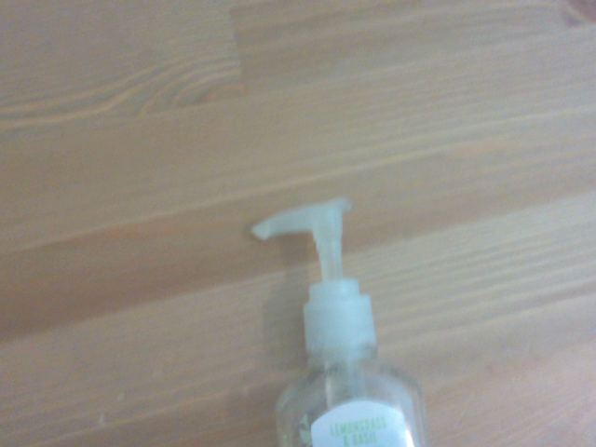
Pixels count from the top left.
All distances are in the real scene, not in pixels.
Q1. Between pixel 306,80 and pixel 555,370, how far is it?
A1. 170 mm

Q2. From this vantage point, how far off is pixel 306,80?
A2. 269 mm

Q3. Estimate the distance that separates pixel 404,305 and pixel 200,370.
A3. 90 mm

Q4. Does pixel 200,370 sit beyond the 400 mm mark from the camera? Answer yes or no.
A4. no

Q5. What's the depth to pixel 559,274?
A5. 253 mm

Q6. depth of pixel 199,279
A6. 240 mm

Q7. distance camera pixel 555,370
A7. 241 mm

